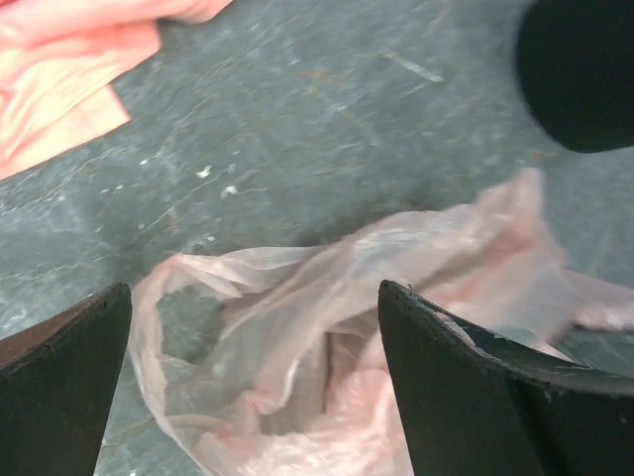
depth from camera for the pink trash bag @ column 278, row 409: It's roughly 272 mm from the lens.
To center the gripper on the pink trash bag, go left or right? From what I can see, right.
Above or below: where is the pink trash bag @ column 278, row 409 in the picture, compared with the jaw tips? The pink trash bag @ column 278, row 409 appears below the jaw tips in the picture.
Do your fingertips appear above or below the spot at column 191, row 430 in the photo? The fingertips appear above the spot at column 191, row 430 in the photo.
